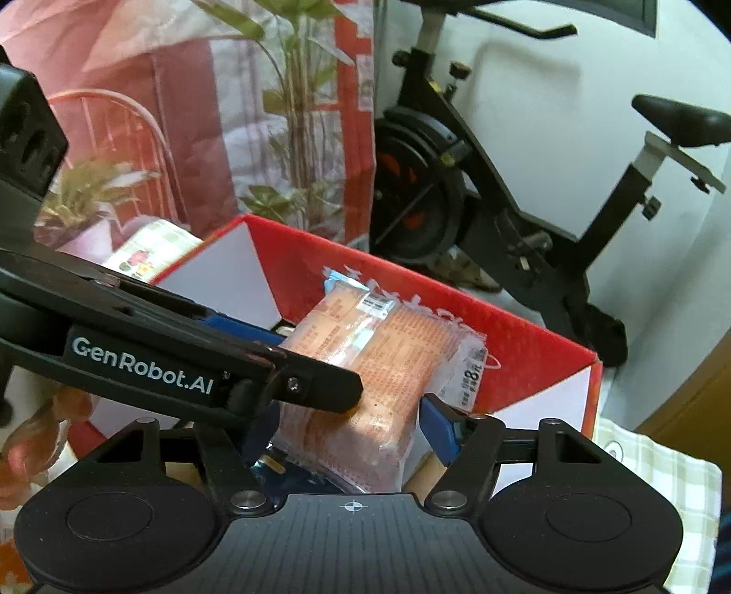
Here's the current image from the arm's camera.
farther target (the point at column 580, row 186, the point at column 386, row 315) ... the point at column 580, row 186
straight-line distance the point at column 580, row 186 to the point at column 473, row 438 ... 104.0 cm
range to the point at column 208, row 301 ... 27.9 cm
the point at column 296, row 172 distance from lens ... 72.3 cm
